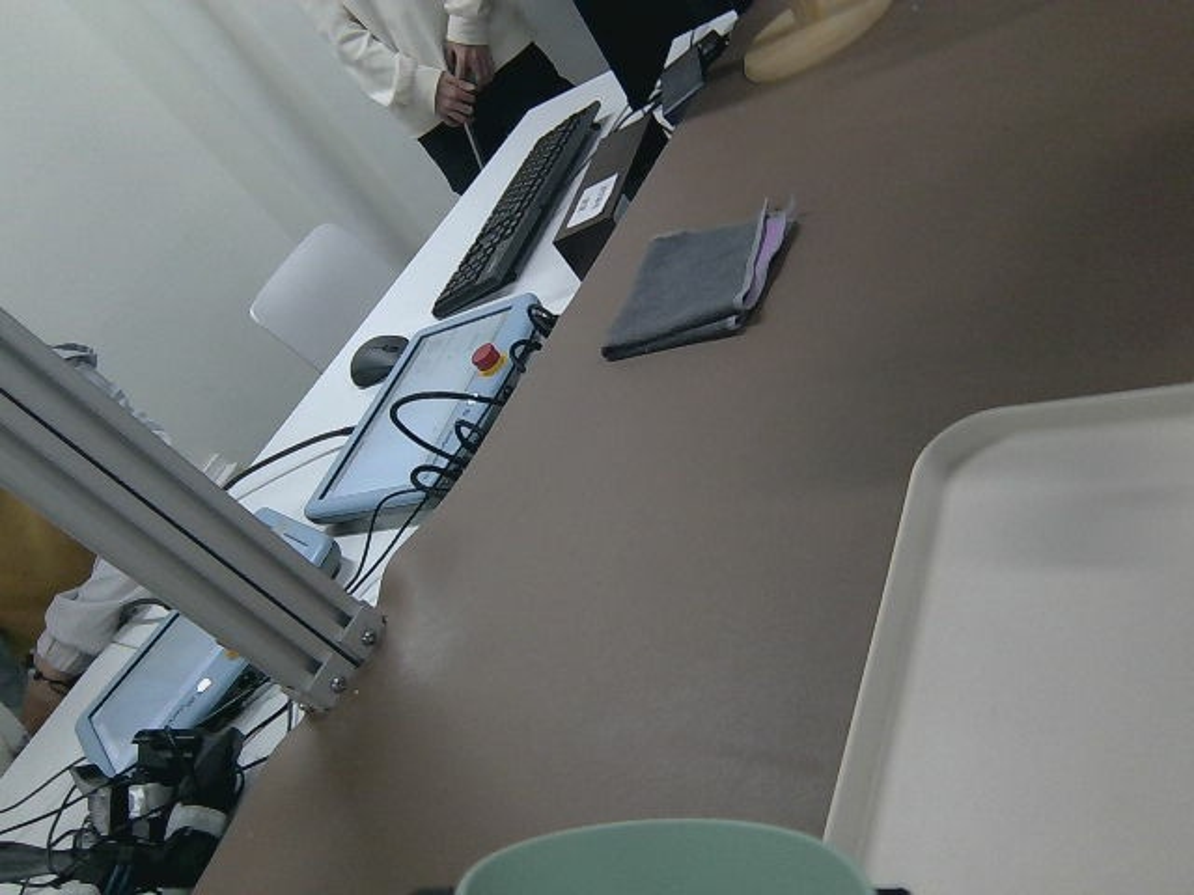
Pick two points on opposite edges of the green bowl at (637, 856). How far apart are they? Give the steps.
Real size ≈ 7.4 cm
Opposite edges: (487, 856), (842, 856)
Apparent size = 842 − 487 = 355 px
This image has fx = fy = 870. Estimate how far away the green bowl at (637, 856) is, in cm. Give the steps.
Depth = focal length × real size / apparent size = 870 × 7.4 / 355 = 18.1 cm
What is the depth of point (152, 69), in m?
2.219
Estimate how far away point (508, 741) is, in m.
0.426
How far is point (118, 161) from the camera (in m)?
2.203
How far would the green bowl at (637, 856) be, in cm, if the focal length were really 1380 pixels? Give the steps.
Depth = focal length × real size / apparent size = 1380 × 7.4 / 355 = 28.8 cm
